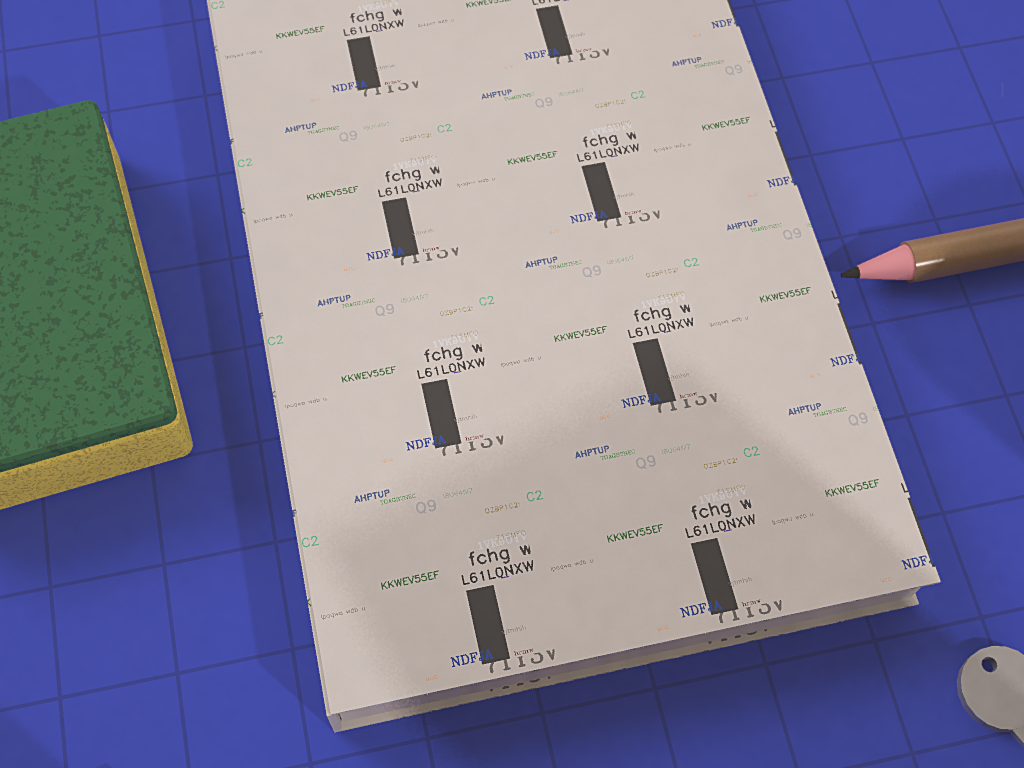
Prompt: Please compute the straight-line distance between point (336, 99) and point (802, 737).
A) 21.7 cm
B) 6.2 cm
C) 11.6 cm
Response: A) 21.7 cm

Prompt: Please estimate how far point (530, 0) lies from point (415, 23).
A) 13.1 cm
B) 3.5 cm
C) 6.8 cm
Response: B) 3.5 cm

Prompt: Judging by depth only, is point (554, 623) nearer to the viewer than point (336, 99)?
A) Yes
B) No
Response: A) Yes

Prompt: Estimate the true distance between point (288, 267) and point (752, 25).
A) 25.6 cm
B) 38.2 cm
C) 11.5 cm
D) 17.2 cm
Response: D) 17.2 cm

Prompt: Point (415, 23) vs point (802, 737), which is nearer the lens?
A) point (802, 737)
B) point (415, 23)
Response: A) point (802, 737)

